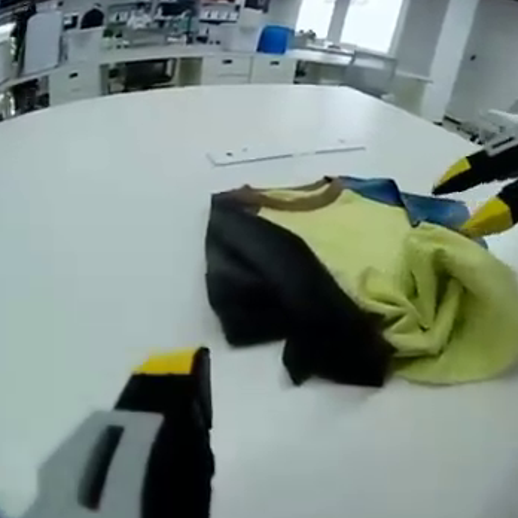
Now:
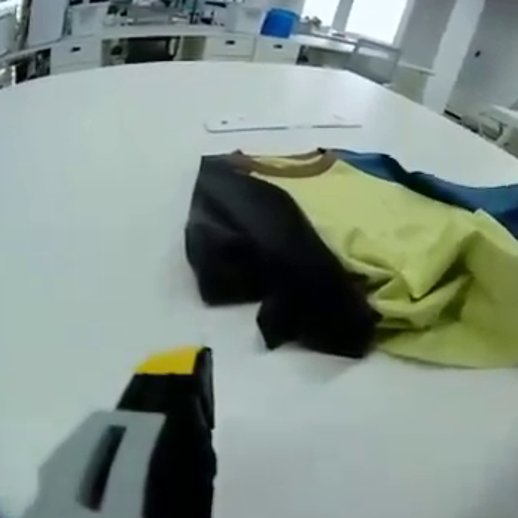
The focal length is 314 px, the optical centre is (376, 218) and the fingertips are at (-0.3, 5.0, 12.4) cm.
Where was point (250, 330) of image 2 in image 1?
[276, 368]
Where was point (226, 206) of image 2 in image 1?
[241, 248]
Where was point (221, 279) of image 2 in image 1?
[243, 321]
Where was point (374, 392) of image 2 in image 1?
[391, 416]
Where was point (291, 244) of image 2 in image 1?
[304, 282]
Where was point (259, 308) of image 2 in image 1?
[284, 347]
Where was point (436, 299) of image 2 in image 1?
[444, 324]
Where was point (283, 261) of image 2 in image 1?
[298, 298]
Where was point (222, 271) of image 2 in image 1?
[244, 314]
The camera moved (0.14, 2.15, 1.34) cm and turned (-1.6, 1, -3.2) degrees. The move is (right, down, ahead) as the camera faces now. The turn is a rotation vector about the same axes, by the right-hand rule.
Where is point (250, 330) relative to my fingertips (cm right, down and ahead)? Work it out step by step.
Same point in image 1: (276, 368)
Lens distortion: too large to triangulate
Estimated depth ≈ 18.0 cm
Right of the camera ≈ -8.0 cm
Down from the camera ≈ 7.2 cm
Offset = (right, down, depth) - fingertips = (-8.0, 7.2, 18.0) - (-0.3, 5.0, 12.4) = (-7.7, 2.2, 5.6) cm
Between the fingers? no
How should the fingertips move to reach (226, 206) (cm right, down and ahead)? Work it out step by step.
Same point in image 1: (241, 248)
Lens distortion: too large to triangulate
Estimated depth ≈ 21.5 cm
Right of the camera ≈ -11.1 cm
Down from the camera ≈ -0.9 cm
Offset = (right, down, depth) - fingertips = (-11.1, -0.9, 21.5) - (-0.3, 5.0, 12.4) = (-10.8, -5.9, 9.1) cm
Between the fingers? no
